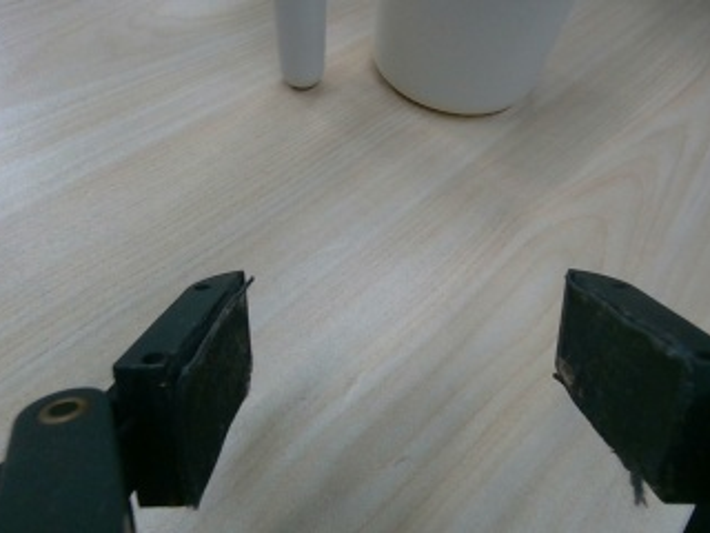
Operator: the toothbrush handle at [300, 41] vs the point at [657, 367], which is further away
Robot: toothbrush handle at [300, 41]
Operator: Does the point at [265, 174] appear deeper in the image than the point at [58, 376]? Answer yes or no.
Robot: yes
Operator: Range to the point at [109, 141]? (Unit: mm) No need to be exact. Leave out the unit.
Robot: 169
